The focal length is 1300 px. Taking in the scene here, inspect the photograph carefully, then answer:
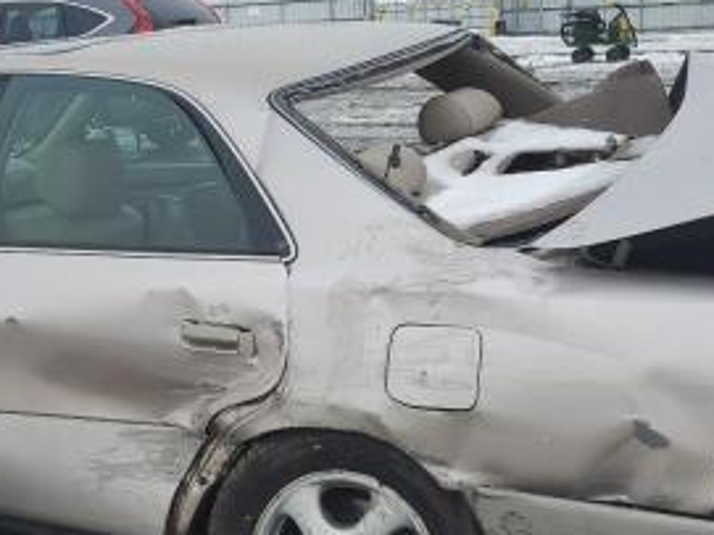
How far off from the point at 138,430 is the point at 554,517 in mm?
984

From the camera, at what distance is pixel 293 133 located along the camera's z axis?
2983 mm

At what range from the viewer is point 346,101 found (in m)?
3.32

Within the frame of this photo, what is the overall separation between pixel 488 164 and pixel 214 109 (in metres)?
0.79

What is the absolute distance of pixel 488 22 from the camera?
3641 cm

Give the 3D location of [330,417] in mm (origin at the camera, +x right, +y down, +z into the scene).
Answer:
(-55, 314, 2720)

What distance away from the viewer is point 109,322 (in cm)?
299

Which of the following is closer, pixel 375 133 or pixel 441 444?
pixel 441 444

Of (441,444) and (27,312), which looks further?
(27,312)

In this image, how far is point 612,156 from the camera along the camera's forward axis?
11.6 feet

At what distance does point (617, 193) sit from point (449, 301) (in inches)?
15.4

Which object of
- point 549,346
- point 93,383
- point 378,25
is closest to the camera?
point 549,346

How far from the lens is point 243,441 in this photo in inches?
112

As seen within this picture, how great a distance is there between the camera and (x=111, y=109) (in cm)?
324

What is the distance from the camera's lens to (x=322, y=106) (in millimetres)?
3159

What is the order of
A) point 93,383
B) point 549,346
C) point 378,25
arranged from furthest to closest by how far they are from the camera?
1. point 378,25
2. point 93,383
3. point 549,346

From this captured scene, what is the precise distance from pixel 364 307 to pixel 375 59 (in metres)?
1.02

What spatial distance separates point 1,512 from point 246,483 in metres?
0.77

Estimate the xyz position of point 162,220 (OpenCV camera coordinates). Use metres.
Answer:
(-0.46, -0.11, 3.05)

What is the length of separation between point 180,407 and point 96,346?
0.86 feet

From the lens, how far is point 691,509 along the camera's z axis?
2.48 m

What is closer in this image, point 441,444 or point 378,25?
point 441,444

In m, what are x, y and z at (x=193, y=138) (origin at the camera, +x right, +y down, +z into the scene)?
(-0.39, -0.30, 3.09)
